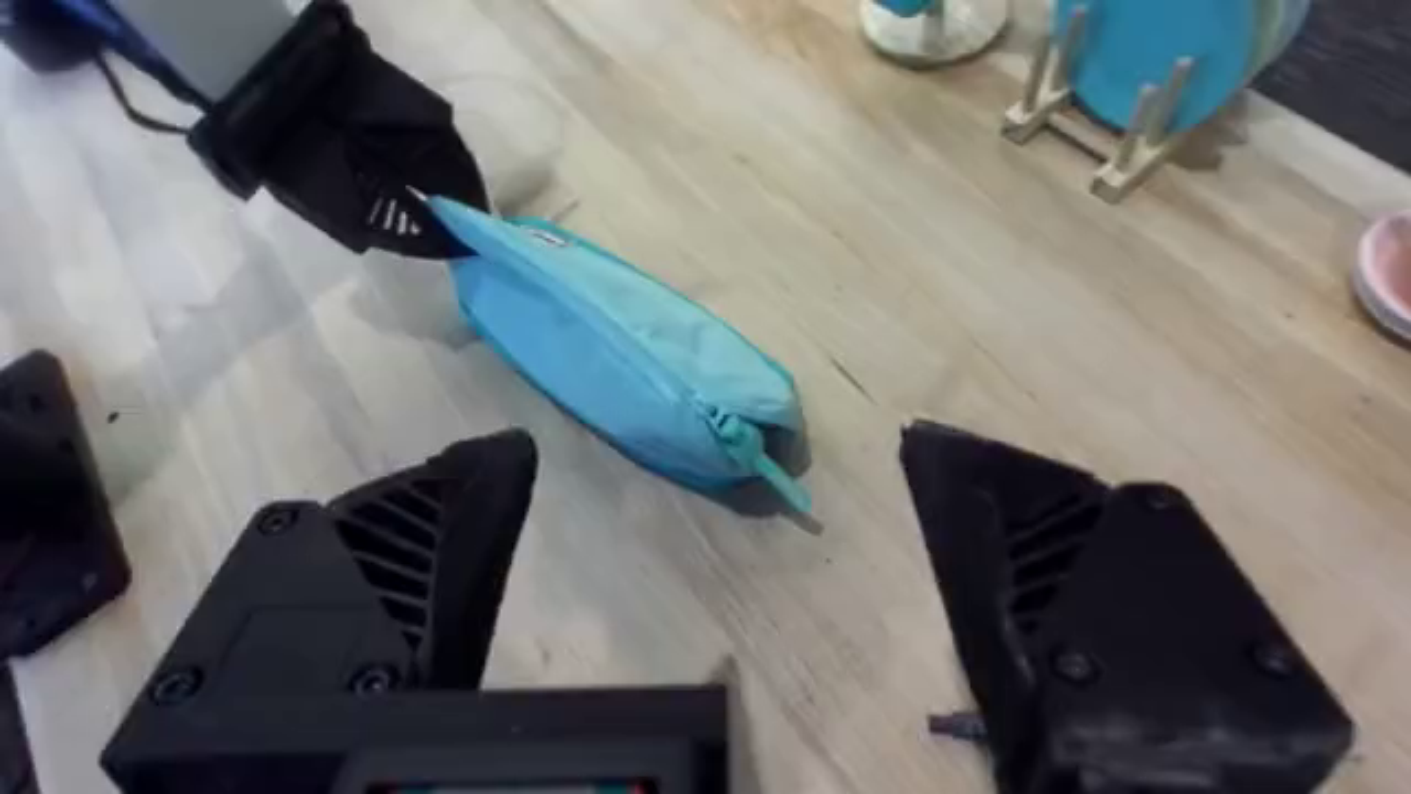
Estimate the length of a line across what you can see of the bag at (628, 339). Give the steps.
Physical size ≈ 8.1 cm
Edge pixels: (574, 415), (666, 288)
Apparent size = sqrt((666 - 574)^2 + (415 - 288)^2) = 157 px
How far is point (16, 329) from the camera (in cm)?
55.3
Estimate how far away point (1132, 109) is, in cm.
46.6
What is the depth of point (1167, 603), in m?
0.12
